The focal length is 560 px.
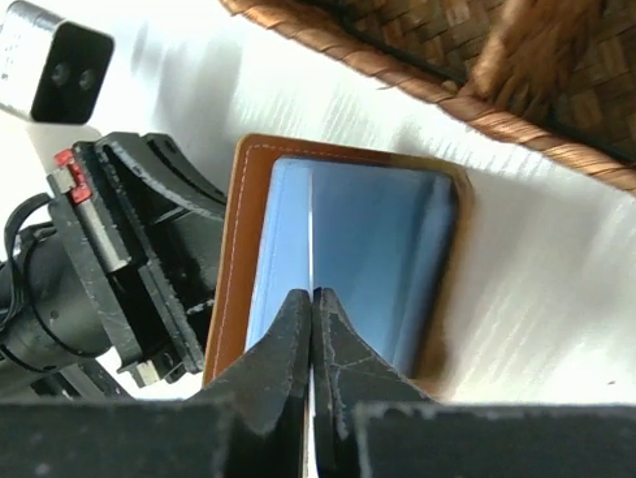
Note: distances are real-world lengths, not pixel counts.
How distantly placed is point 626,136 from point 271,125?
5.73 inches

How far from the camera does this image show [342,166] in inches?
6.98

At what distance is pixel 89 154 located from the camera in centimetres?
21.4

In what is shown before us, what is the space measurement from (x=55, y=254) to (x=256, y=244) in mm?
97

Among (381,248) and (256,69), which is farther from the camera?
(256,69)

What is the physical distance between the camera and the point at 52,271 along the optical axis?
0.755 feet

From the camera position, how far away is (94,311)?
23.0 cm

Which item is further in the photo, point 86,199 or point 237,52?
point 237,52

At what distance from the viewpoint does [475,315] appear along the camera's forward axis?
21.5 centimetres

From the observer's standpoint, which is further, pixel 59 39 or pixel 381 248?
pixel 59 39

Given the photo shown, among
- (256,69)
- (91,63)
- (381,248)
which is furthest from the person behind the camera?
(256,69)

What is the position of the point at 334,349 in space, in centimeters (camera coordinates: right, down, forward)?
(0.3, 1.9, 9.8)

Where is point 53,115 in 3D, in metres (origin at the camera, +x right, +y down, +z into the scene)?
(-0.109, -0.051, 0.231)

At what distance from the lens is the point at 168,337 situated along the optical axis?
22.4 centimetres

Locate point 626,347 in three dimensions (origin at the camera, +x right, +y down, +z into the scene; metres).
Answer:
(0.103, 0.036, 0.186)

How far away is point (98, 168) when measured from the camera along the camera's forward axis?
0.706 feet

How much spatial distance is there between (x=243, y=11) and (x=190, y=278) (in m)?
0.11

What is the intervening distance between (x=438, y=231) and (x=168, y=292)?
10.5 centimetres

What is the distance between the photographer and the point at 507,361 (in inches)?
8.24

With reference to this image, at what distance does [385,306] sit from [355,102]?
89 mm

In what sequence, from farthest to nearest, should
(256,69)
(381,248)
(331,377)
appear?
(256,69) > (381,248) > (331,377)

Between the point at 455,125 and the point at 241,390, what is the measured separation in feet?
0.52

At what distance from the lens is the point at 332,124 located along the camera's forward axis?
0.787ft
